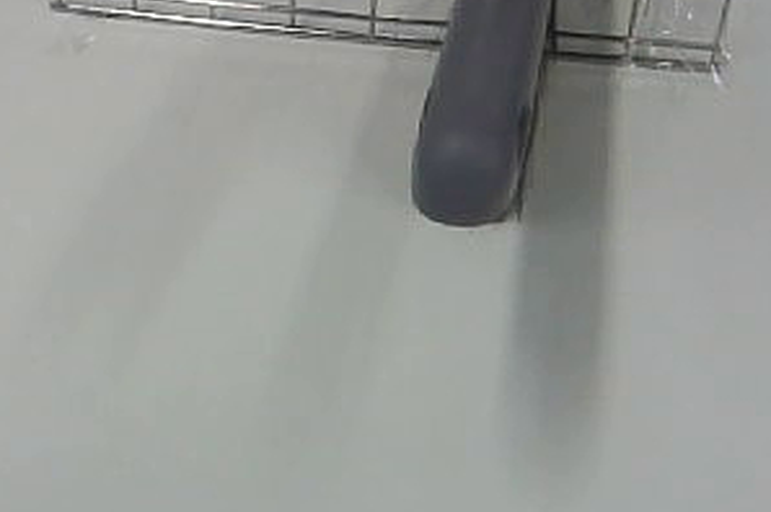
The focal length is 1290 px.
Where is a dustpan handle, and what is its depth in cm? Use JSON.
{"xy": [479, 104], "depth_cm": 32.9}
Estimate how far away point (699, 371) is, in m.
0.445
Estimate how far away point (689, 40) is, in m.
0.565
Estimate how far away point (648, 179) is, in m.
0.509
